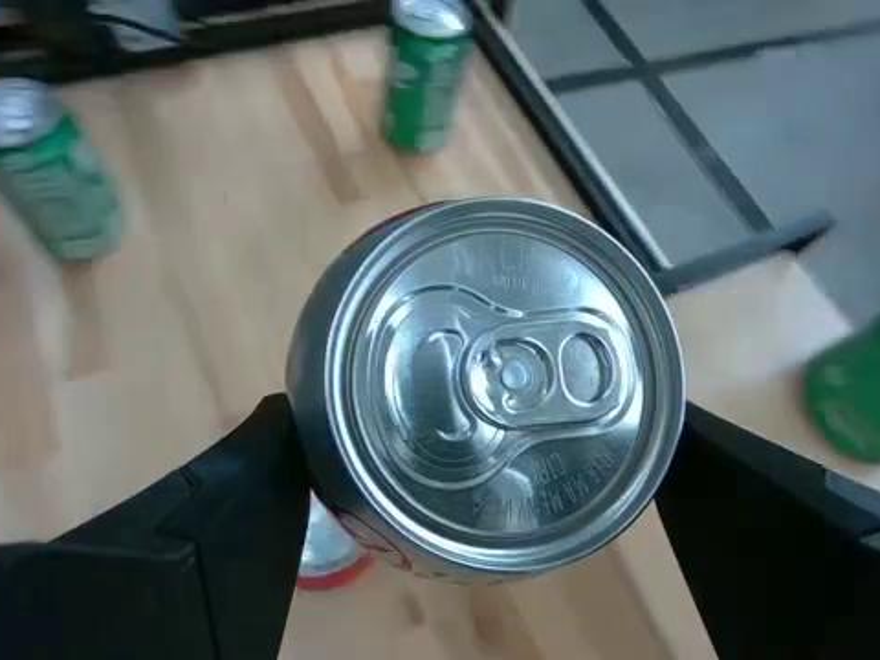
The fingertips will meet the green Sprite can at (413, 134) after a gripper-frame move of 3.6 cm to the left, 2.8 cm up and 44.5 cm forward.
